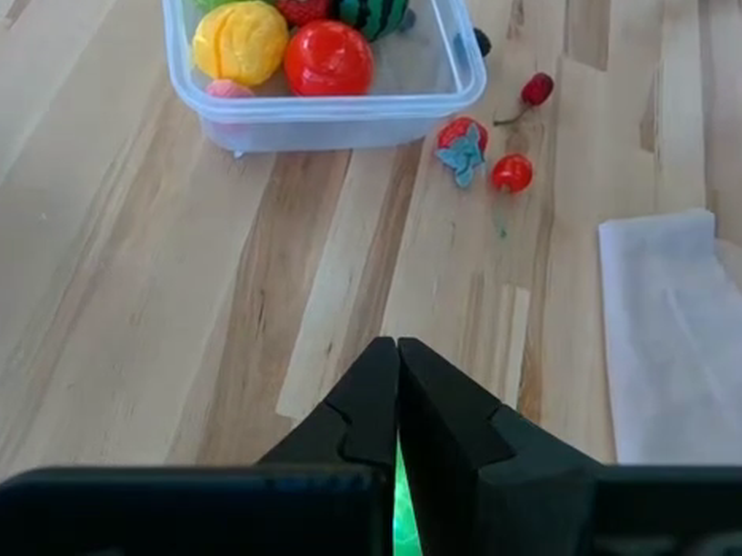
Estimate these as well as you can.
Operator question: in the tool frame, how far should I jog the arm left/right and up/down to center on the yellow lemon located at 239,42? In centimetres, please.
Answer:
To center the yellow lemon located at 239,42 on the tool axis, the gripper moves 8.2 centimetres to the left and 8.1 centimetres up.
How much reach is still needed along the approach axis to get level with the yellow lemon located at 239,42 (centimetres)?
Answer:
23.8 centimetres.
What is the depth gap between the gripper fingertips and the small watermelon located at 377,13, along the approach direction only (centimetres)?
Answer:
27.9 centimetres in the pointing direction.
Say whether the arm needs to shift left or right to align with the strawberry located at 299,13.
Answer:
Going by the photo, left.
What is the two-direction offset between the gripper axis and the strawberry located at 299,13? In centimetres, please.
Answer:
The sideways and vertical offset from the gripper's axis to the strawberry located at 299,13 is 4.9 centimetres to the left and 10.0 centimetres up.
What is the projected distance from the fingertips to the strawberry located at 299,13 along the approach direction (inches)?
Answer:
About 10.5 inches, forward only.
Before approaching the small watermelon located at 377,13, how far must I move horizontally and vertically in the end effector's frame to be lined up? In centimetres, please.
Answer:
It's 0.1 centimetres to the right and 10.2 centimetres up in the gripper's frame.
